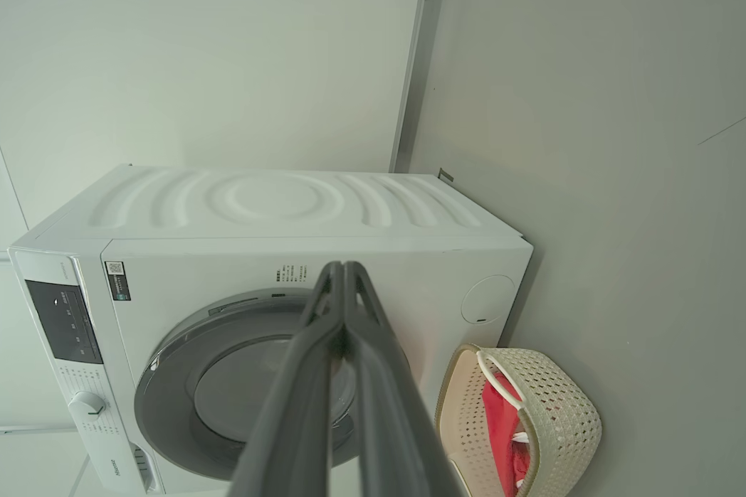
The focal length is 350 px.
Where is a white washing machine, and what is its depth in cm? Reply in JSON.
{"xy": [114, 259], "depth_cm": 40.4}
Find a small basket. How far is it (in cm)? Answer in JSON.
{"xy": [557, 412], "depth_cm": 42.3}
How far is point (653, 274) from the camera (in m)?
0.37
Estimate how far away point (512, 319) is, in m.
0.60
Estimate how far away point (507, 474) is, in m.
0.52
